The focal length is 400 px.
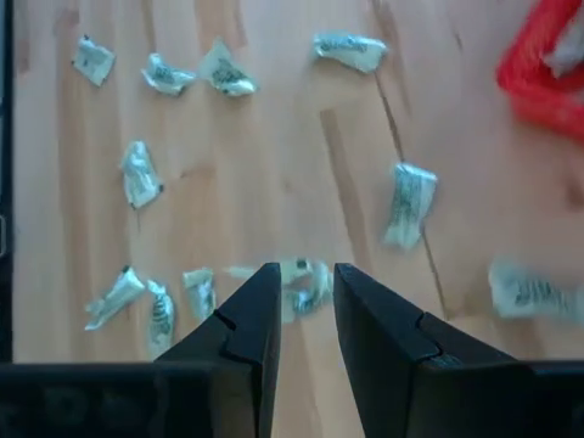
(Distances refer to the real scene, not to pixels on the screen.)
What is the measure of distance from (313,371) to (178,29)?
0.30 m

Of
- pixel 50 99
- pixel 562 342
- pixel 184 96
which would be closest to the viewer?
pixel 562 342

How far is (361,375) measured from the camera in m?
0.09

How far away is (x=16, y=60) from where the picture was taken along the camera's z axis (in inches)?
16.69

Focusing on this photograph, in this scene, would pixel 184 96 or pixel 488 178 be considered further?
pixel 184 96

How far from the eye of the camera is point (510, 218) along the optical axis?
0.23 meters

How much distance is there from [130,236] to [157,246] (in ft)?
0.10

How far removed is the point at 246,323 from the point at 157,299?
0.801 feet

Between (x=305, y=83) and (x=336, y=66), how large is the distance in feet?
0.08

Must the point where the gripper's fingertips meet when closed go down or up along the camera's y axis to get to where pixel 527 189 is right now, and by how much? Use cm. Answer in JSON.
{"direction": "up", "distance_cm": 3.5}

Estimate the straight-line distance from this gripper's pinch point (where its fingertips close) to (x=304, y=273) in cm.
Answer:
14.2

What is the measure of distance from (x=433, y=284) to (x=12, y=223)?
38.4 cm

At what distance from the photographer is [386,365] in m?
0.07

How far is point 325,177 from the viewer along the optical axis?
0.27m

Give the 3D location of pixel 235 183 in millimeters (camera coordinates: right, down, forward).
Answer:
(-43, -27, 297)

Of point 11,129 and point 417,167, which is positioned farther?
point 11,129

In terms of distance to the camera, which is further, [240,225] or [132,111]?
[132,111]

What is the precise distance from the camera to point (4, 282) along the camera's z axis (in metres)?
0.36

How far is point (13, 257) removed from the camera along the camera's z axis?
365 mm

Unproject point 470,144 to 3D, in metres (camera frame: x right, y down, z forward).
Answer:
(0.108, -0.046, 0.244)

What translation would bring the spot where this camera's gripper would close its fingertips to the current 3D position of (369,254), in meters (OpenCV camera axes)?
(0.042, 0.005, 0.143)

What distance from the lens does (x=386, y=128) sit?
0.868ft

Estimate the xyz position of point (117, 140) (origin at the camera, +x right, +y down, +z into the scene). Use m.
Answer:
(-0.156, -0.070, 0.347)

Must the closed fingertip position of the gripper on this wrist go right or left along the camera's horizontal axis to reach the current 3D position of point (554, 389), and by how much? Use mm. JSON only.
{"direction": "right", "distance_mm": 17}

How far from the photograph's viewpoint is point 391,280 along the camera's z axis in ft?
0.81

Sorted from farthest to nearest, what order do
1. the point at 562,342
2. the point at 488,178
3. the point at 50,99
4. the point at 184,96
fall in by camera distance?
the point at 50,99, the point at 184,96, the point at 488,178, the point at 562,342

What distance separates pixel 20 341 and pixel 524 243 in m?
0.40
